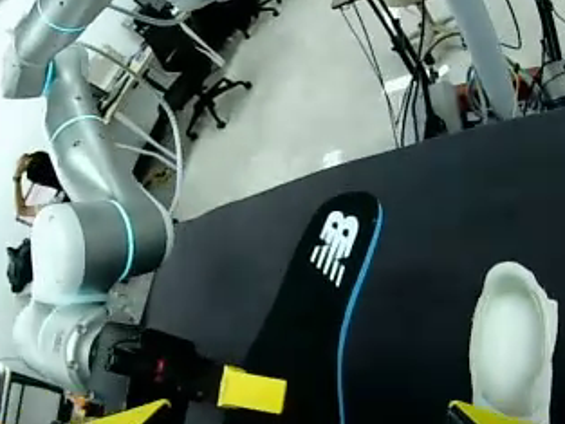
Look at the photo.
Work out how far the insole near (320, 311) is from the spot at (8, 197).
Approx. 316 cm.

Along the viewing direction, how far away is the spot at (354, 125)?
Approx. 198 cm.

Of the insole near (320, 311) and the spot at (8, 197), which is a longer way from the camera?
The spot at (8, 197).

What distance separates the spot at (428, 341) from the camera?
Approx. 42 cm.

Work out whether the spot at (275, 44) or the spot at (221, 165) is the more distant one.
The spot at (275, 44).

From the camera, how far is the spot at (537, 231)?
Approx. 39 cm.

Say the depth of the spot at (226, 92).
Approx. 330 cm.

